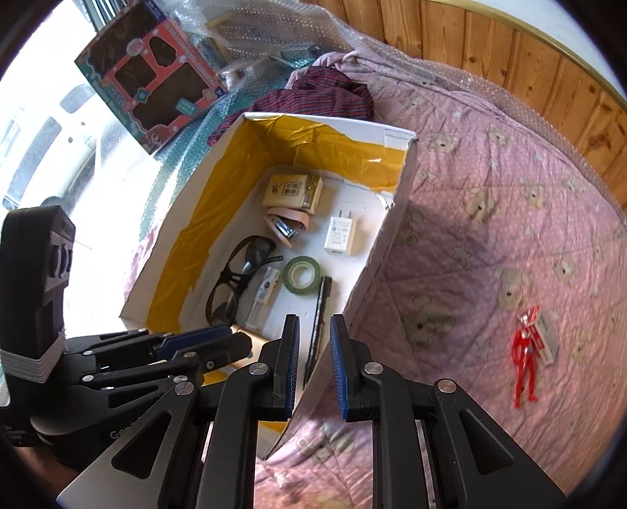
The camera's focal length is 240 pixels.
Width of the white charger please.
roughly 1.3 in

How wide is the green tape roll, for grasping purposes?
roughly 1.9 in

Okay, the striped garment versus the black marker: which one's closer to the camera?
the black marker

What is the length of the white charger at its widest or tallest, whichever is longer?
roughly 1.8 in

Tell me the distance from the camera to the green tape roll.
roughly 12.0 in

